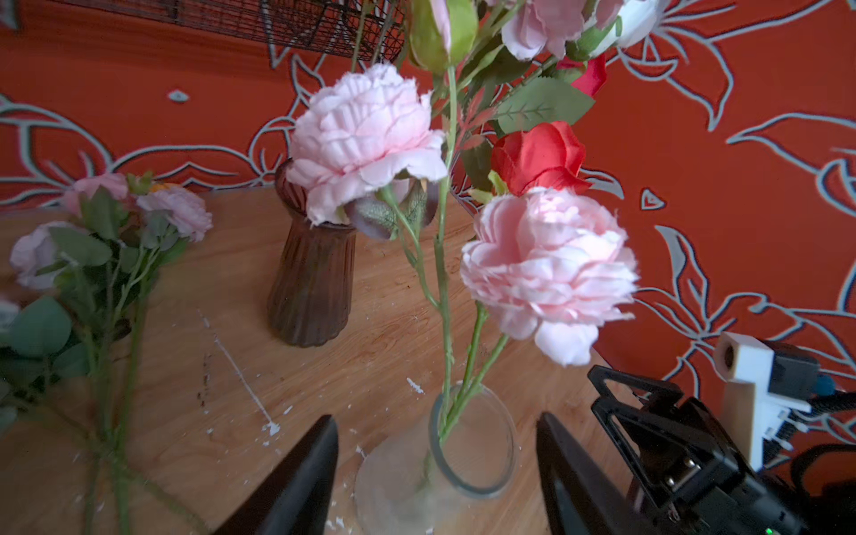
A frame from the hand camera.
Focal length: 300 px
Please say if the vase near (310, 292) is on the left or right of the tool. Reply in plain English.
Left, no doubt.
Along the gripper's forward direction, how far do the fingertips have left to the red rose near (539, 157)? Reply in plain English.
Around 144 millimetres to go.
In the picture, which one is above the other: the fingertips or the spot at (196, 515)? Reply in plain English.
In the picture, the fingertips are above the spot at (196, 515).
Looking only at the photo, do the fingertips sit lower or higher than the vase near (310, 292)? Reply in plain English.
In the photo, the fingertips appear lower than the vase near (310, 292).
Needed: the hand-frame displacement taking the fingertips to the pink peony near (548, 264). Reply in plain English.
45 millimetres to the right, 34 millimetres up and 40 millimetres forward to reach the pink peony near (548, 264).
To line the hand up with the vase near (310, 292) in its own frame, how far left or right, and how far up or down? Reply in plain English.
The in-plane displacement from the gripper axis to the vase near (310, 292) amounts to 132 millimetres to the left and 90 millimetres down.
